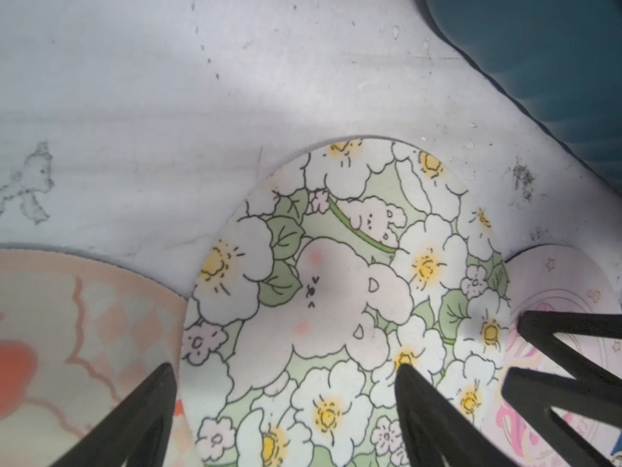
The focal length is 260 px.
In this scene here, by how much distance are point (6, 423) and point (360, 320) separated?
134 millimetres

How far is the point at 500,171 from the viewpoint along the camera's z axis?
0.159 m

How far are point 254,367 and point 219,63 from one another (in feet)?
0.379

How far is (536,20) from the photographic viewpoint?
0.105m

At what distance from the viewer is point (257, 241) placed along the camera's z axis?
4.22 inches

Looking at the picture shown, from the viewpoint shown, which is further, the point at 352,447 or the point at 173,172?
the point at 352,447

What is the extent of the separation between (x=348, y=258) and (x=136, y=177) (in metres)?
0.092

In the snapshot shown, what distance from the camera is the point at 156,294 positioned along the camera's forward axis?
0.307ft

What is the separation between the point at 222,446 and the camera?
106 millimetres

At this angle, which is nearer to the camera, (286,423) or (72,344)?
(72,344)

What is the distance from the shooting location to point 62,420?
0.275 ft

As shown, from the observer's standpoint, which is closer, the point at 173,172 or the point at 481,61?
the point at 173,172

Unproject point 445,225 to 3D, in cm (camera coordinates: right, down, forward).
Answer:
(7.0, -0.4, 14.4)

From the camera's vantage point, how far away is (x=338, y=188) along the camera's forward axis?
0.120 metres

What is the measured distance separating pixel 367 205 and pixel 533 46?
89mm

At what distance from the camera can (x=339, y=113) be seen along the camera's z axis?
0.387 feet

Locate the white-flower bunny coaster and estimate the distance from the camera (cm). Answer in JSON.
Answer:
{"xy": [327, 282], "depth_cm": 12.1}

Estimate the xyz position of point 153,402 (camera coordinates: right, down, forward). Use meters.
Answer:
(-0.048, 0.048, 0.076)
